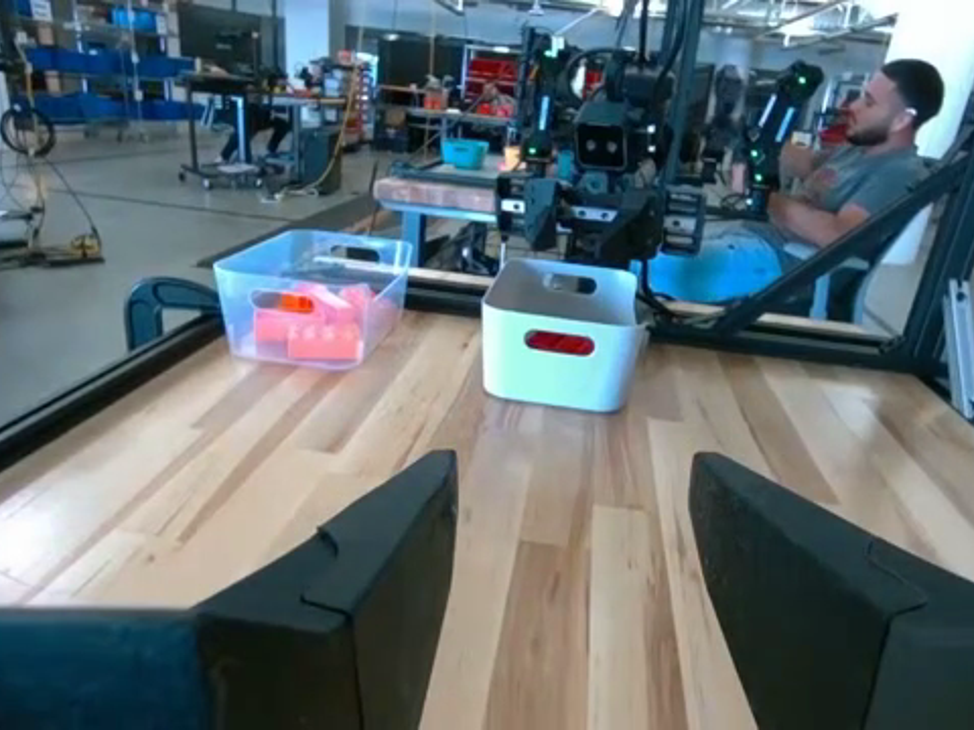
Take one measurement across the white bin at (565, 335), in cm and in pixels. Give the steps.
True size: about 12.7 cm
Opposite edges: (484, 324), (639, 345)
Size in pixels = sqrt((639 - 484)^2 + (345 - 324)^2) = 156 px
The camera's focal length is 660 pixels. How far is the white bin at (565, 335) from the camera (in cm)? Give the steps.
Distance = focal length * true size / size in pixels = 660 * 12.7 / 156 = 53.7 cm
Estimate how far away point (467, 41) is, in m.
4.007
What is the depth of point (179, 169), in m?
5.196
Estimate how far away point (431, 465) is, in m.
0.098
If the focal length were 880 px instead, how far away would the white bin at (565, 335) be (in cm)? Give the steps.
Distance = focal length * true size / size in pixels = 880 * 12.7 / 156 = 71.6 cm
